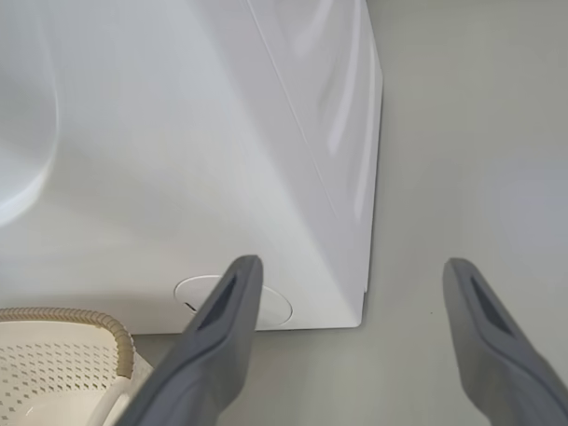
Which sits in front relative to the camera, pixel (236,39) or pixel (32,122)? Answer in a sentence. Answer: I'd say pixel (236,39).
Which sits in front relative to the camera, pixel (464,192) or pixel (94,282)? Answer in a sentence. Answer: I'd say pixel (94,282).
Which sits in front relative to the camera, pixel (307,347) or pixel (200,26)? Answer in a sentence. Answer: I'd say pixel (200,26).
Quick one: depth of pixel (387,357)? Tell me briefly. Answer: Roughly 16.4 in from the viewpoint.
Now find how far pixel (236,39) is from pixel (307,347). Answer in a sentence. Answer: It's about 12.4 in.
